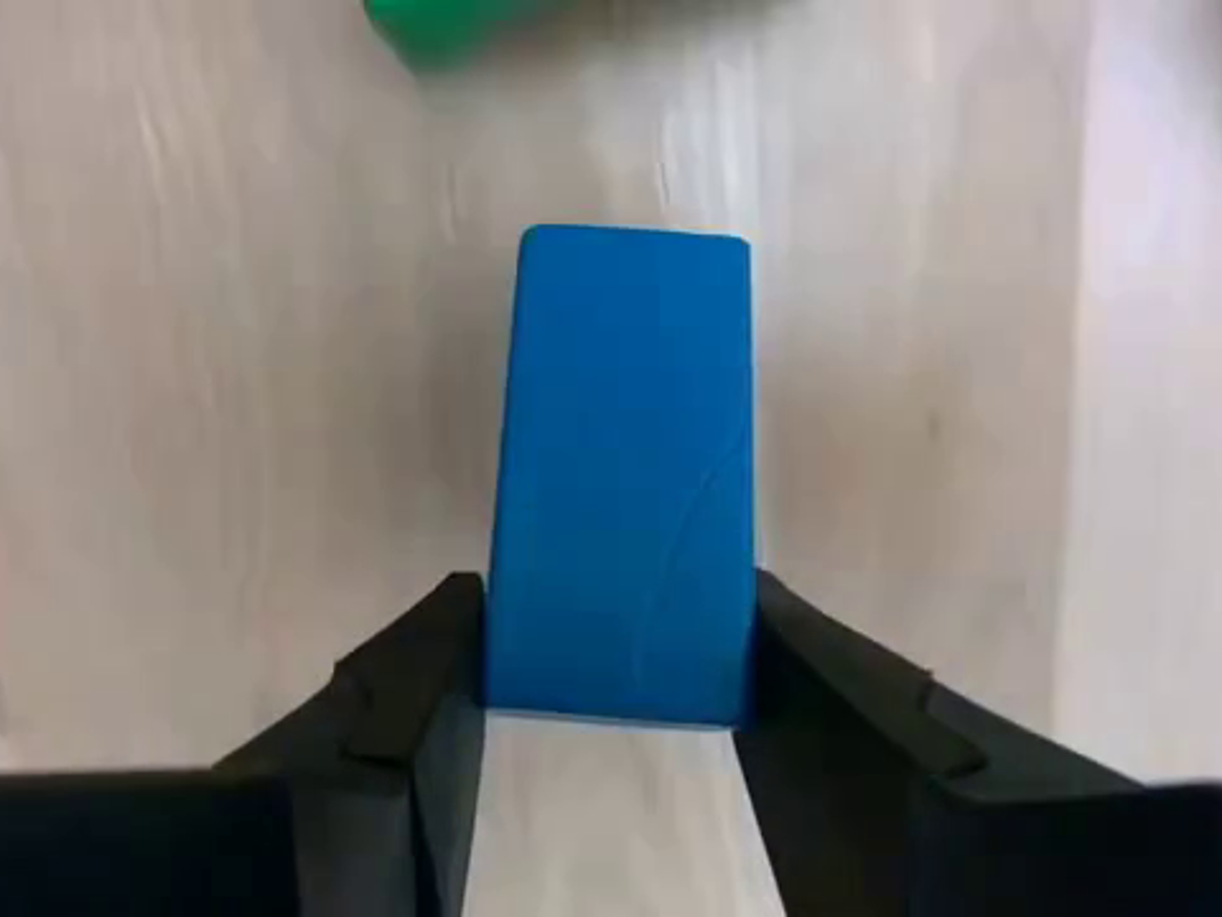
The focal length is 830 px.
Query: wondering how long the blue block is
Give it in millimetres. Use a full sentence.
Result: The maximum extent of the blue block is roughly 57 mm.
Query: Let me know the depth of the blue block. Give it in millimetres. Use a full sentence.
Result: The image puts the blue block at a depth of 87 mm.
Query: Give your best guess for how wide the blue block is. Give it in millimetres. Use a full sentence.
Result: To fit around the blue block, the fingers should spread 27 mm.
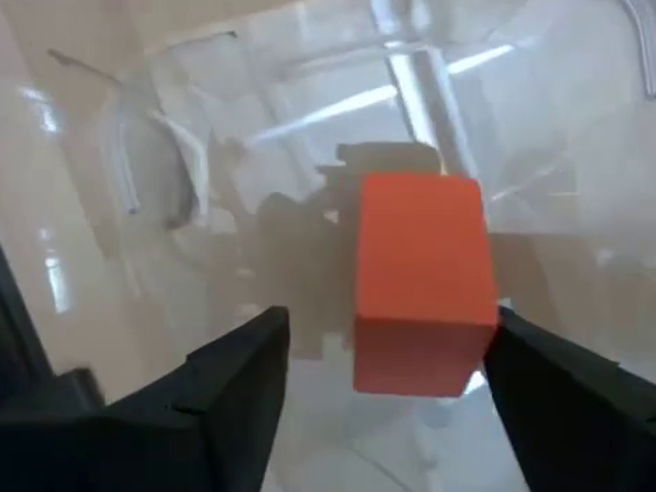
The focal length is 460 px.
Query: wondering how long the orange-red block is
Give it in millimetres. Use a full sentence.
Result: The maximum extent of the orange-red block is roughly 52 mm.
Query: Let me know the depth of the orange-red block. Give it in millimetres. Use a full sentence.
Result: The image puts the orange-red block at a depth of 92 mm.
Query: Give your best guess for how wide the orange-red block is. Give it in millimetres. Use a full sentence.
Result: To fit around the orange-red block, the fingers should spread 28 mm.
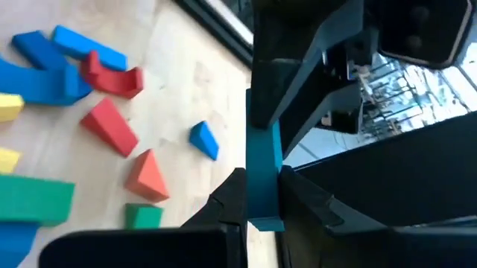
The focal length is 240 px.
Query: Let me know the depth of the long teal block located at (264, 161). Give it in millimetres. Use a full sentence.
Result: The image puts the long teal block located at (264, 161) at a depth of 105 mm.
